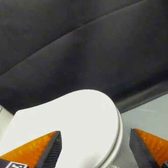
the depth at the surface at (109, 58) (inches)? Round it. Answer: 27 in.
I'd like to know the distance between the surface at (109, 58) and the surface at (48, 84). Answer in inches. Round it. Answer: 14 in.
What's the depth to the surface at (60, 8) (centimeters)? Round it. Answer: 54 cm.
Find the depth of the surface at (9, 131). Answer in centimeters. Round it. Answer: 45 cm.
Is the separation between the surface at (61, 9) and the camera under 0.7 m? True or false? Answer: True.
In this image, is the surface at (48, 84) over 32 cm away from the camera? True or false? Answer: True.
